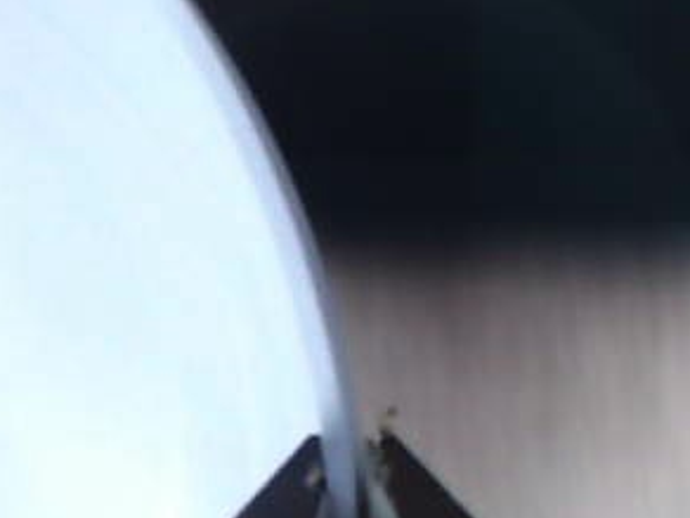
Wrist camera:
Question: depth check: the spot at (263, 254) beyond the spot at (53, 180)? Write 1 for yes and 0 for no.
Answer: 0

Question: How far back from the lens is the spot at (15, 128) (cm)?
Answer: 16.8

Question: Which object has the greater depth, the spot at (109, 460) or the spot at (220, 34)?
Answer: spot at (220, 34)

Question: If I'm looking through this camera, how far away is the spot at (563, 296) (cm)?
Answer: 19.7

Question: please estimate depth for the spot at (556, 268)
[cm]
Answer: 19.7

